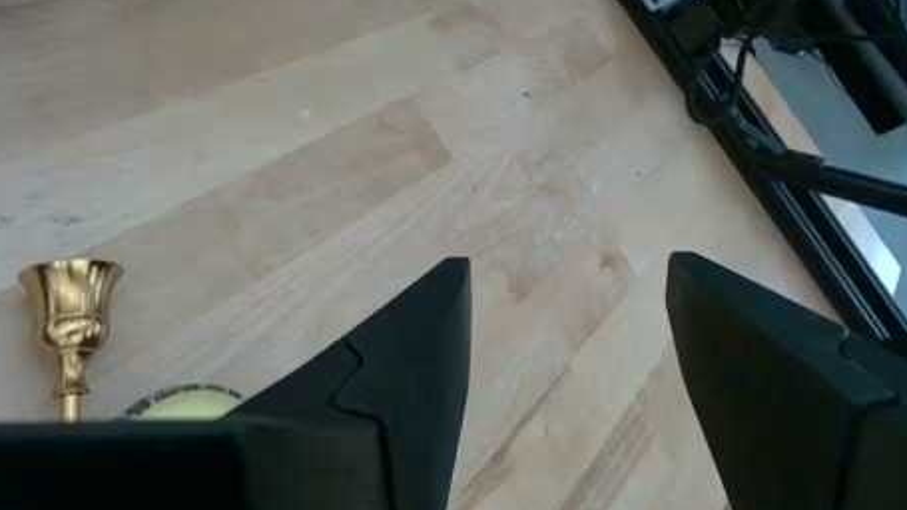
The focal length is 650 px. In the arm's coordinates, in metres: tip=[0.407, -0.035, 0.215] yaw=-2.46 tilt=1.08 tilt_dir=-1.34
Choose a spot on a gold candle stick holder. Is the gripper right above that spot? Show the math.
Gold candle stick holder: pixel (68, 285)
Spot straight below the gripper: (184, 442)
Offset right in the image ≈ -0.058 m
Offset up in the image ≈ 0.043 m
Image right, in the arm's axes = (cos(yaw), sin(yaw)) = (cos(-2.46), sin(-2.46)) = (-0.777, -0.630)
Image up, in the arm's axes = (-sin(yaw), cos(yaw)) = (0.630, -0.777)
Move = offset right × image right + offset up × image up = -0.058 × (-0.777, -0.630) + 0.043 × (0.630, -0.777) = (0.072, 0.003) m
New position = tip + move = (0.407, -0.035) + (0.072, 0.003) = (0.479, -0.032) m
Distance to move = √(0.072² + 0.003²) = 0.072 m
Lined up (within 0.02 m)? 0.072 ≥ 0.02, so no
